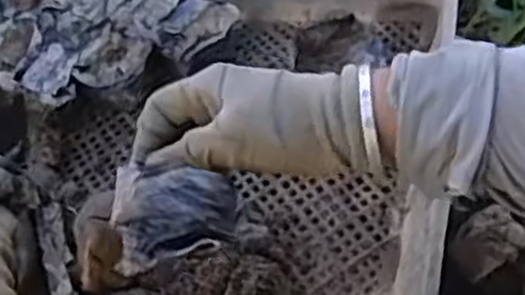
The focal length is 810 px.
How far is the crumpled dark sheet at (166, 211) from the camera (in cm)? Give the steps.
Edge pixels: (110, 218), (238, 218)
Physical span ~ 6.6 cm
Span in pixels = 238 - 110 = 128 px
Distance from the camera = focal length * physical span / span in pixels = 810 * 6.6 / 128 = 41.8 cm
